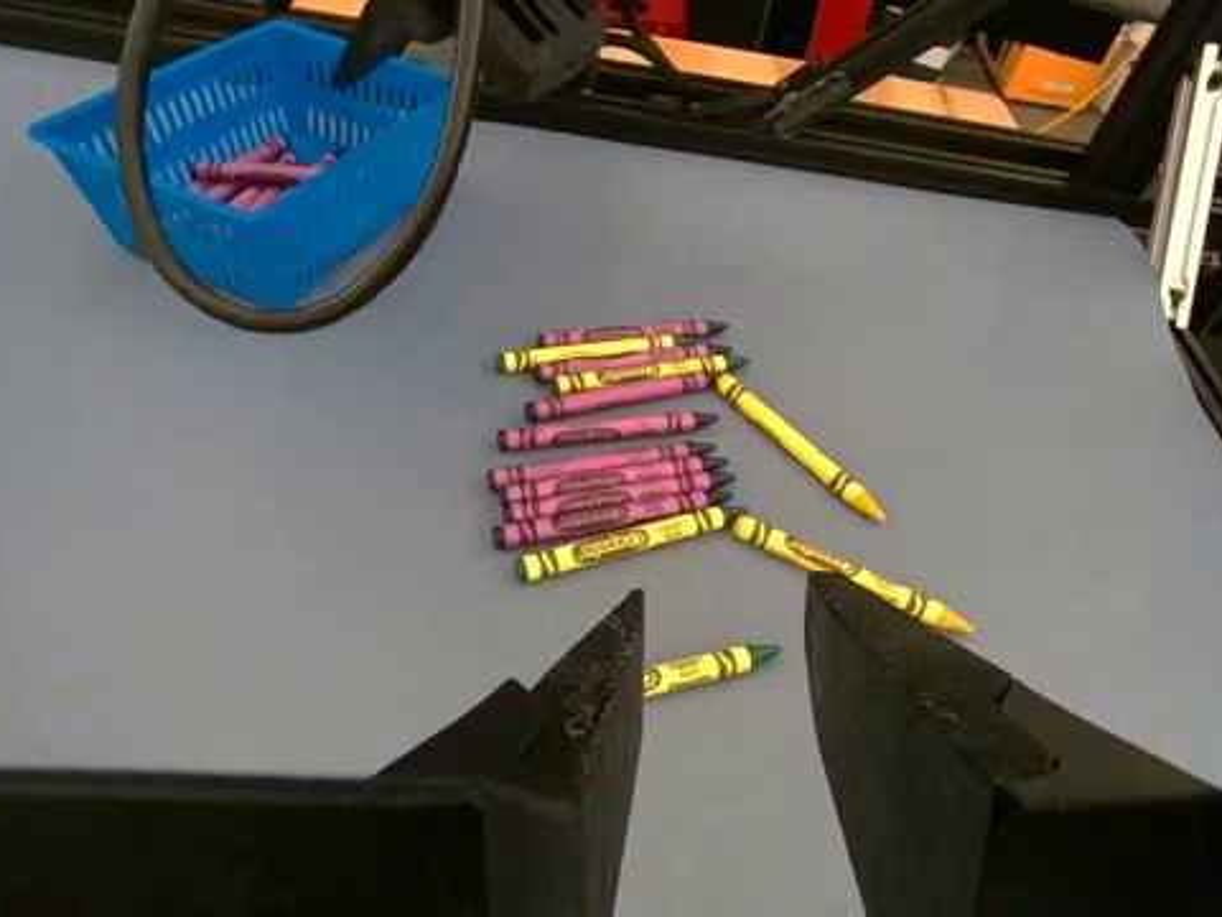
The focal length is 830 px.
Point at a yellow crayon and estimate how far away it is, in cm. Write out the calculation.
Location: (731, 385)
Edge pixels: (718, 378), (885, 520)
Apparent size = √((885 − 718)² + (520 − 378)²) = 219 px
Actual size ≈ 9.2 cm
Distance from the camera = focal length × actual size ÷ apparent size = 830 × 9.2 ÷ 219 = 34.9 cm
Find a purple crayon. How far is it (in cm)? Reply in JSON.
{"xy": [686, 327], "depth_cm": 37.7}
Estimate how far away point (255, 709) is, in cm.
24.0
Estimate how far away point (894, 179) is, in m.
0.503
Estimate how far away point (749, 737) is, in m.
0.256
